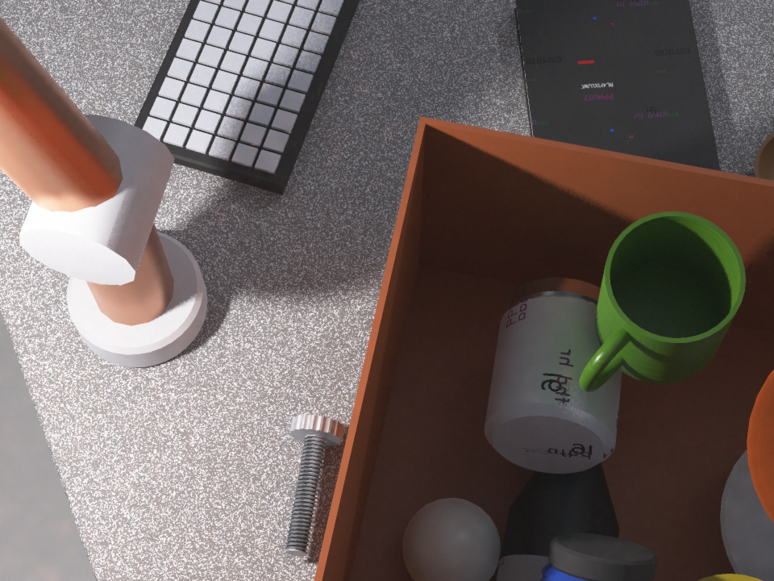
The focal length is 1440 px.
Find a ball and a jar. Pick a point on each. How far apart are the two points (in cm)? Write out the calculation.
Ball: pixel (451, 542), depth ≈ 95.0 cm
Jar: pixel (547, 379), depth ≈ 91.3 cm
Offset in the image plane ≈ 12.4 cm
Depth offset = 95.0 − 91.3 = 3.7 cm
Distance = √(offset in the image plane² + depth offset²) = √(12.4² + 3.7²) = 12.9 cm
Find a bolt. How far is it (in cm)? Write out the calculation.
Location: (309, 474)
Edge pixels: (296, 555), (319, 416)
Size in the image = √((319 − 296)² + (555 − 416)²) = 141 px
Real size ≈ 9.8 cm
Depth = focal length × real size / size in the image = 1440 × 9.8 / 141 = 100.1 cm
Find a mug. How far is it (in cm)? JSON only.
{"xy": [665, 298], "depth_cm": 93.9}
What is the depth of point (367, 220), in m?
1.120
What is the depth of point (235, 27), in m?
1.173
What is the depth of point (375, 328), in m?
0.848
